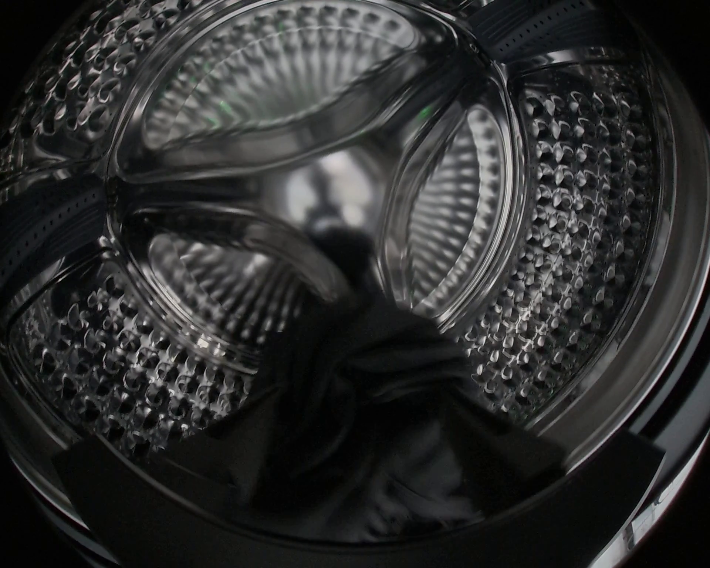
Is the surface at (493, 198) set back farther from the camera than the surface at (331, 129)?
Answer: yes
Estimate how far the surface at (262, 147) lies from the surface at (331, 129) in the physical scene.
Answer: 5.4 cm
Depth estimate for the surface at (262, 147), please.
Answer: 11.9 cm
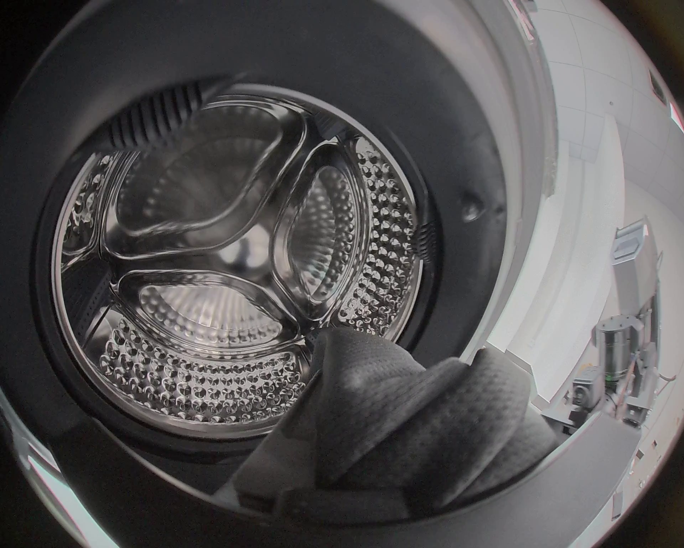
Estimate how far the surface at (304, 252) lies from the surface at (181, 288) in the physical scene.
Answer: 23.7 cm
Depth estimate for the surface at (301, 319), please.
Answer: 39.1 cm
